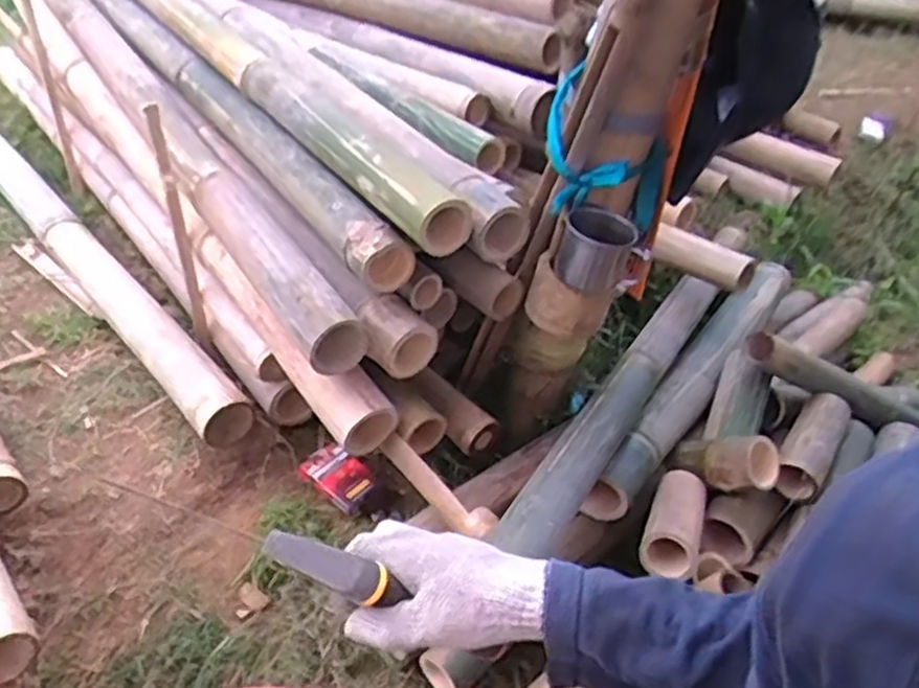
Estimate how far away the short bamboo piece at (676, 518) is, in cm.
92.7
